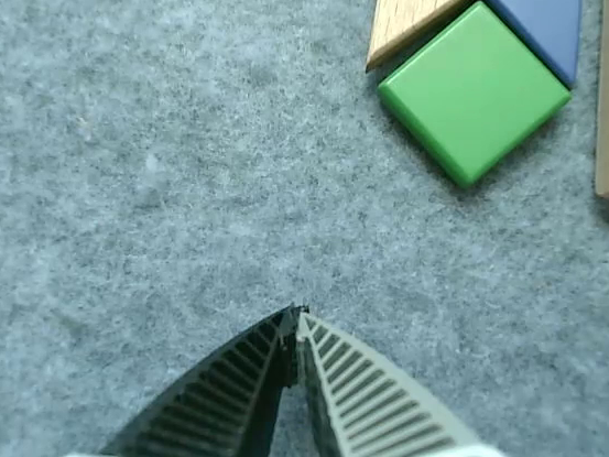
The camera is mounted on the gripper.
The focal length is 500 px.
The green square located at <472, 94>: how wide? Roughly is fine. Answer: About 4 centimeters
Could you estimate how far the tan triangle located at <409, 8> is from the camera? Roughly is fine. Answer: About 13 centimeters
